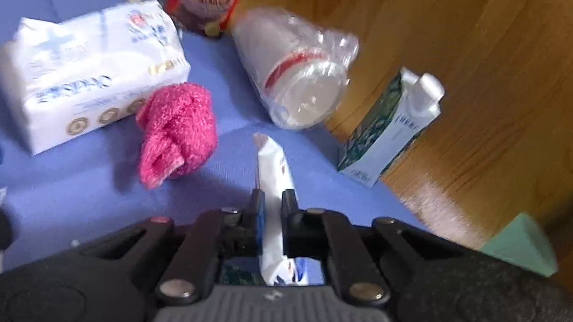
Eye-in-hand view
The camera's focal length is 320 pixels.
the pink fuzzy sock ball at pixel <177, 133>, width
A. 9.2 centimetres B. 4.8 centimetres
B
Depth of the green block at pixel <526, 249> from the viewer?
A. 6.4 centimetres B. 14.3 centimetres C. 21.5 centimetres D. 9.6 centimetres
C
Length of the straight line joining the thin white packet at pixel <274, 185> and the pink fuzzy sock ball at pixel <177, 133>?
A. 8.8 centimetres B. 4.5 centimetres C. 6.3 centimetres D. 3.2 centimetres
A
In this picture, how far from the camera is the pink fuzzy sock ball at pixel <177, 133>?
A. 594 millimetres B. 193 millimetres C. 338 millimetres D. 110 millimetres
B
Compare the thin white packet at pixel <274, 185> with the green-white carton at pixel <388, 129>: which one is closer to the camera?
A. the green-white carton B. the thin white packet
B
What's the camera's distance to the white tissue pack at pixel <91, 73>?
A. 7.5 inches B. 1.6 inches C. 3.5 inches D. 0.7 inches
A
